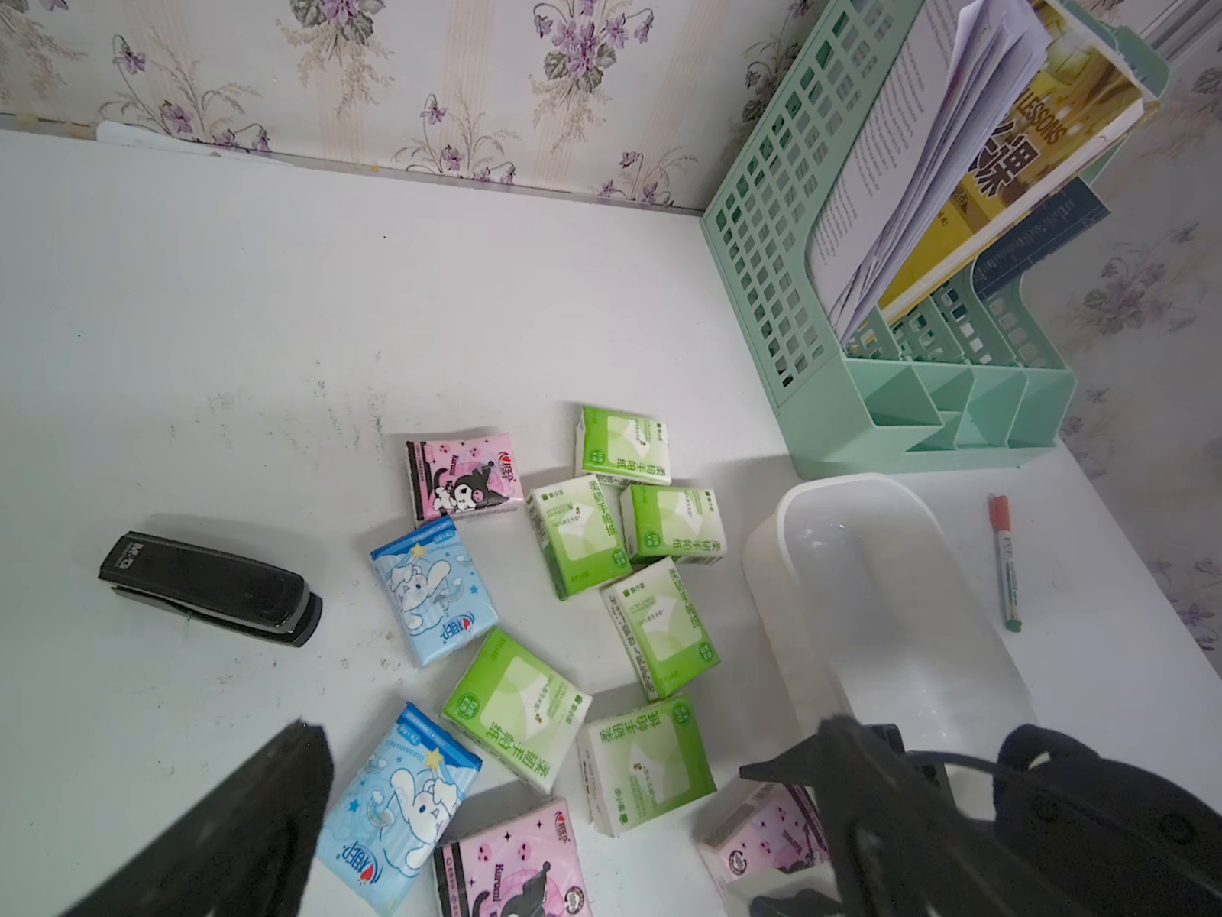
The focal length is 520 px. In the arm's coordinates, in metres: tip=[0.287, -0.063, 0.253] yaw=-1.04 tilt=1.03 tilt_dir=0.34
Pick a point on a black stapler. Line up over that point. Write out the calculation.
Black stapler: at (211, 589)
Going straight down, the gripper lands at: (449, 765)
Gap right in the image ~ -0.132 m
Gap up in the image ~ 0.074 m
Image right, in the arm's axes = (cos(yaw), sin(yaw)) = (cos(-1.04), sin(-1.04)) = (0.506, -0.862)
Image up, in the arm's axes = (-sin(yaw), cos(yaw)) = (0.862, 0.506)
Move = gap right * image right + gap up * image up = -0.132 * (0.506, -0.862) + 0.074 * (0.862, 0.506) = (-0.003, 0.151) m
Target = tip + move = (0.287, -0.063) + (-0.003, 0.151) = (0.284, 0.088) m
Distance to move = sqrt((-0.003)**2 + 0.151**2) = 0.151 m
Lined up before the move (within 0.02 m)? 0.151 >= 0.02, so no
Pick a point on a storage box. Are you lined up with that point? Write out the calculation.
Storage box: at (884, 602)
Going straight down, the gripper lands at: (449, 765)
Gap right in the image ~ 0.351 m
Gap up in the image ~ 0.113 m
Image right, in the arm's axes = (cos(yaw), sin(yaw)) = (cos(-1.04), sin(-1.04)) = (0.506, -0.862)
Image up, in the arm's axes = (-sin(yaw), cos(yaw)) = (0.862, 0.506)
Move = gap right * image right + gap up * image up = 0.351 * (0.506, -0.862) + 0.113 * (0.862, 0.506) = (0.275, -0.245) m
Target = tip + move = (0.287, -0.063) + (0.275, -0.245) = (0.562, -0.308) m
Distance to move = sqrt(0.275**2 + (-0.245)**2) = 0.368 m
Lined up (within 0.02 m)? 0.368 >= 0.02, so no
